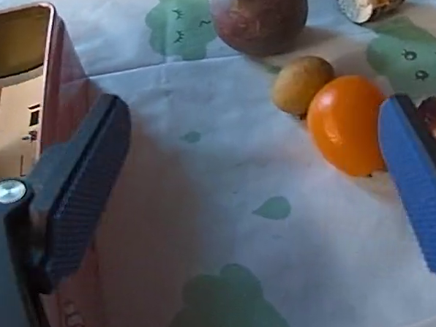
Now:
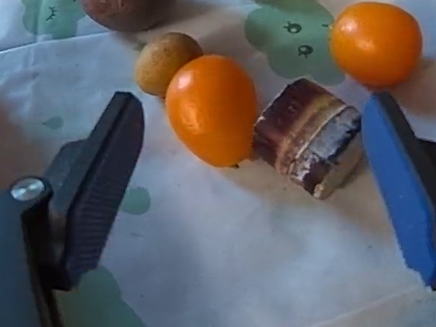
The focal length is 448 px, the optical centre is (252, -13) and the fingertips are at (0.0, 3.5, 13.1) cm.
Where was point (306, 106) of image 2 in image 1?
out of view
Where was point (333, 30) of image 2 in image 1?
out of view
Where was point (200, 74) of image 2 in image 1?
[339, 93]
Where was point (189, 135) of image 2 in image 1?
[331, 148]
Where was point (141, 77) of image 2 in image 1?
[280, 96]
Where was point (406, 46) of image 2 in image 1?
out of view
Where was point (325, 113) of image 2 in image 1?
out of view
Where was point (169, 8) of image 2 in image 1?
[297, 35]
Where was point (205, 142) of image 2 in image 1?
[341, 154]
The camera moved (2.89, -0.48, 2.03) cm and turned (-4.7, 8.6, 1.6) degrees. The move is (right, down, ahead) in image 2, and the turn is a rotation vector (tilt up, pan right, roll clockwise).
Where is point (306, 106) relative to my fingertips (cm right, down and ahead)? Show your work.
In image 1: out of view, so can't triangulate
Estimated depth ≈ 14.1 cm
Right of the camera ≈ 1.7 cm
Down from the camera ≈ 3.9 cm
From the fingertips = (right, down, depth) − fingertips = (1.7, 3.9, 14.1) − (0.0, 3.5, 13.1) = (1.7, 0.4, 1.0) cm
Would closing now pinch that exact spot? maybe
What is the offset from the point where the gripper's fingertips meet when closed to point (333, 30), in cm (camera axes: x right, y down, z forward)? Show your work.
In image 1: out of view, so can't triangulate
Estimated depth ≈ 18.4 cm
Right of the camera = (x − centre x) × depth / focal length = (333 − 252) × 18.4 / 448 = 3.3 cm
Down from the camera = (y − centre y) × depth / focal length = (30 − (-13)) × 18.4 / 448 = 1.8 cm
From the fingertips = (right, down, depth) − fingertips = (3.3, 1.8, 18.4) − (0.0, 3.5, 13.1) = (3.3, -1.7, 5.3) cm
Would closing now pinch that exact spot? no
